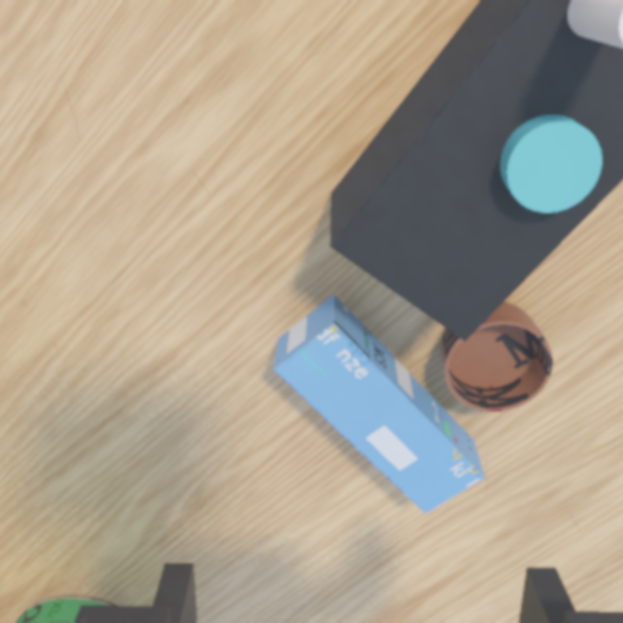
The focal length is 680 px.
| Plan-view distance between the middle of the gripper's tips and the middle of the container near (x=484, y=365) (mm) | 47 mm |
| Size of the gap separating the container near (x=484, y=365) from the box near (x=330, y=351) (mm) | 10 mm |
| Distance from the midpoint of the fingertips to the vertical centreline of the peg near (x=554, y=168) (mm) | 88 mm |
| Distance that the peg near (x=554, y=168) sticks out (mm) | 7 mm |
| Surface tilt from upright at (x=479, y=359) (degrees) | 90 degrees |
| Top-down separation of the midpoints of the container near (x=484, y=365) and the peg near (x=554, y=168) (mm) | 74 mm |
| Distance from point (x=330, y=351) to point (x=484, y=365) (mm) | 57 mm |
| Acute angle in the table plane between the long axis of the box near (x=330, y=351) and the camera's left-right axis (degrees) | 48 degrees |
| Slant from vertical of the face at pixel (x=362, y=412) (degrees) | 90 degrees |
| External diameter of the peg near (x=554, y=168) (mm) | 20 mm |
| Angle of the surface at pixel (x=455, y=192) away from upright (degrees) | 90 degrees |
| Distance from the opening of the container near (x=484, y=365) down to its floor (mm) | 12 mm |
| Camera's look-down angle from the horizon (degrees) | 63 degrees |
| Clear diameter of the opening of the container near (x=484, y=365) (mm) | 31 mm |
